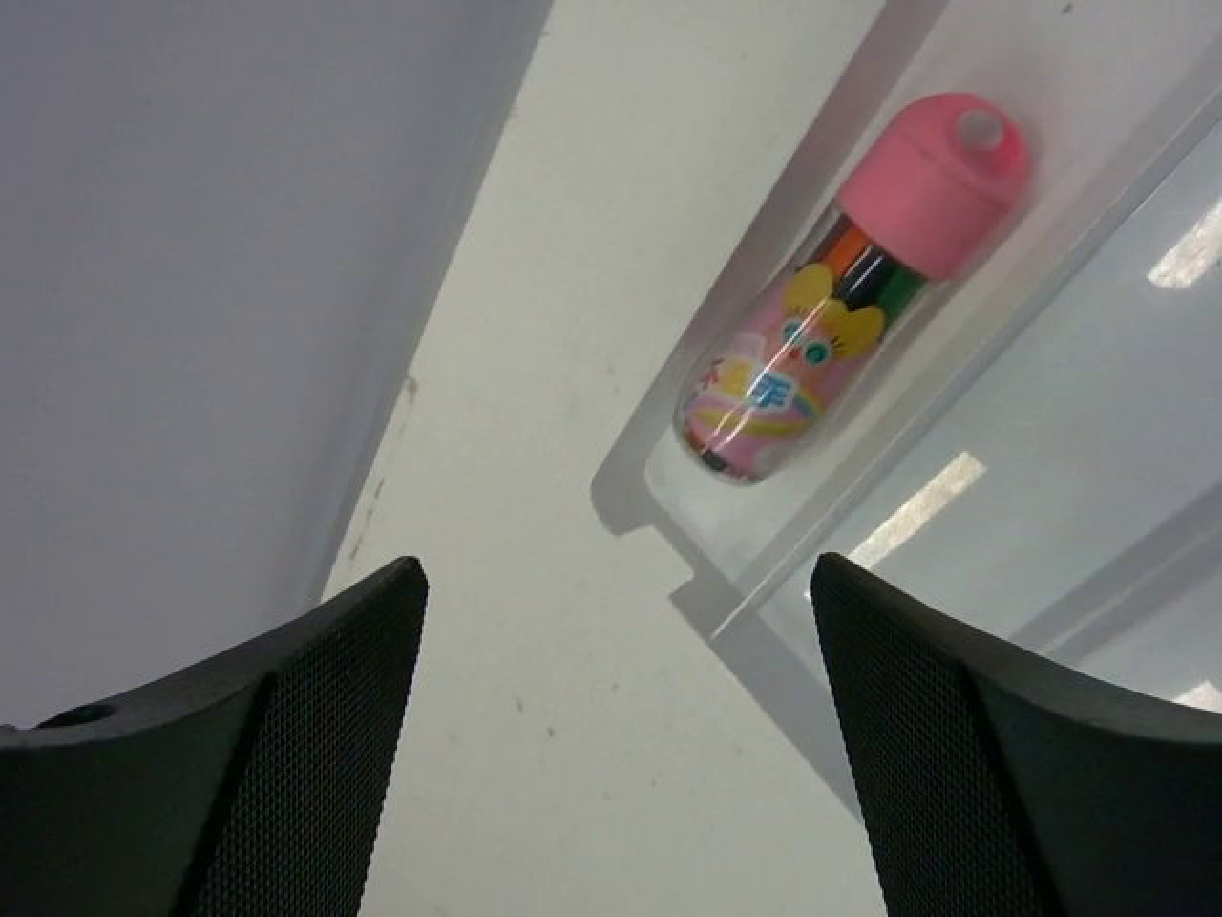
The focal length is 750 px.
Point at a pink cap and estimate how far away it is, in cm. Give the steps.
Pixel: (940, 180)
Edge pixels: (883, 245), (997, 110)
Apparent size = √((997 - 883)² + (245 - 110)²) = 177 px
Physical size ≈ 4.7 cm
Distance from the camera = focal length · physical size / apparent size = 750 · 4.7 / 177 = 19.9 cm
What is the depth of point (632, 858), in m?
0.411
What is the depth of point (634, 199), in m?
0.311
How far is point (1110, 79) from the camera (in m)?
0.199
